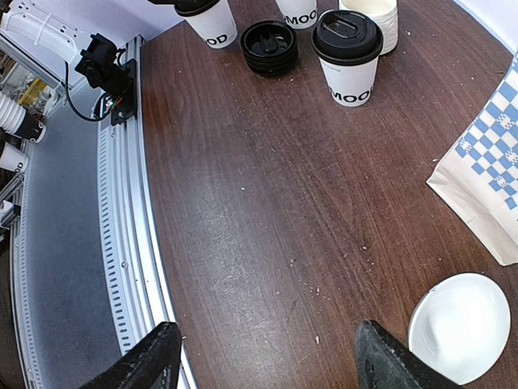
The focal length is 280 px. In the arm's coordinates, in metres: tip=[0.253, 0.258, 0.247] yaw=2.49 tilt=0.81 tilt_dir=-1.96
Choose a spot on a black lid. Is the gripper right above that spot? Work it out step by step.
Black lid: pixel (348, 40)
Spot straight below the gripper: (320, 305)
Offset right in the picture ≈ 0.070 m
Offset up in the picture ≈ 0.272 m
Picture right, in the arm's axes = (cos(yaw), sin(yaw)) = (cos(2.49), sin(2.49)) = (-0.795, 0.606)
Picture up, in the arm's axes = (-sin(yaw), cos(yaw)) = (-0.606, -0.795)
Move = offset right × picture right + offset up × picture up = 0.070 × (-0.795, 0.606) + 0.272 × (-0.606, -0.795) = (-0.220, -0.174) m
Target = tip + move = (0.253, 0.258) + (-0.220, -0.174) = (0.033, 0.084) m
Distance to move = √((-0.220)² + (-0.174)²) = 0.280 m
Lined up (within 0.02 m)? 0.280 ≥ 0.02, so no
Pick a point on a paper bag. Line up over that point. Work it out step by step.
Paper bag: pixel (475, 177)
Spot straight below the gripper: (320, 305)
Offset right in the picture ≈ 0.170 m
Offset up in the picture ≈ 0.102 m
Picture right, in the arm's axes = (cos(yaw), sin(yaw)) = (cos(2.49), sin(2.49)) = (-0.795, 0.606)
Picture up, in the arm's axes = (-sin(yaw), cos(yaw)) = (-0.606, -0.795)
Move = offset right × picture right + offset up × picture up = 0.170 × (-0.795, 0.606) + 0.102 × (-0.606, -0.795) = (-0.197, 0.022) m
Target = tip + move = (0.253, 0.258) + (-0.197, 0.022) = (0.056, 0.280) m
Distance to move = √((-0.197)² + 0.022²) = 0.198 m
Lined up already (within 0.02 m)? 0.198 ≥ 0.02, so no
